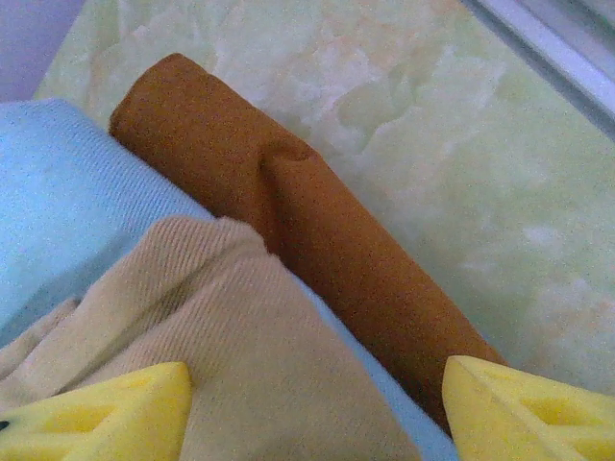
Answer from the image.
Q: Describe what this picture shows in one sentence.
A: Yellow gripper fingers are positioned over folded or rolled fabrics in brown, tan and light blue, lying on a pale green marbled surface.
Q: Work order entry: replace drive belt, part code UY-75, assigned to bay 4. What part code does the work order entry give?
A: UY-75
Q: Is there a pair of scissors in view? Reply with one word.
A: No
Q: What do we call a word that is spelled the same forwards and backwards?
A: A word that reads the same in both directions is called a palindrome.
Q: Distance of the light blue cloth at <77, 182> from the lens?
A: 11.9 cm
